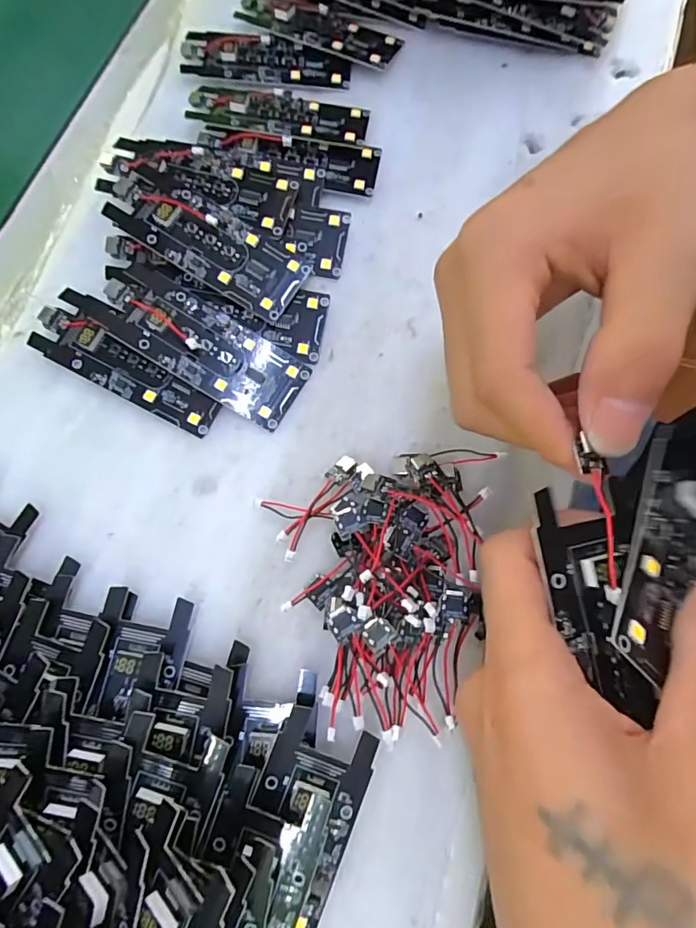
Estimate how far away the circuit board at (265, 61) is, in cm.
29.4
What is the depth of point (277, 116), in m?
0.276
